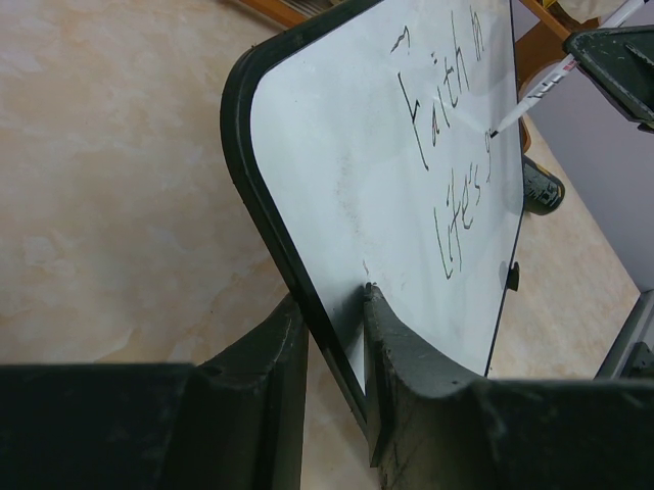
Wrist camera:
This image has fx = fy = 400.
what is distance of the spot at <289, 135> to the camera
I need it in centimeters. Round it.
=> 11 cm.
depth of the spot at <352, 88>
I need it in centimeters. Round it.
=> 13 cm.
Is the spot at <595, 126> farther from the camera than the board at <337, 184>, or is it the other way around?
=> The spot at <595, 126>.
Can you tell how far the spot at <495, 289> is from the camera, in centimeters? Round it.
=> 35 cm.
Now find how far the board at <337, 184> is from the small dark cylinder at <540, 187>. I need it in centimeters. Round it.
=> 48 cm.
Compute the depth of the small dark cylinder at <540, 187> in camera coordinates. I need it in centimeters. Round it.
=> 52 cm.
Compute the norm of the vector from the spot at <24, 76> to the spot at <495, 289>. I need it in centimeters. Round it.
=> 38 cm.
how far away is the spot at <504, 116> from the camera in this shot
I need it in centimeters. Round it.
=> 36 cm.
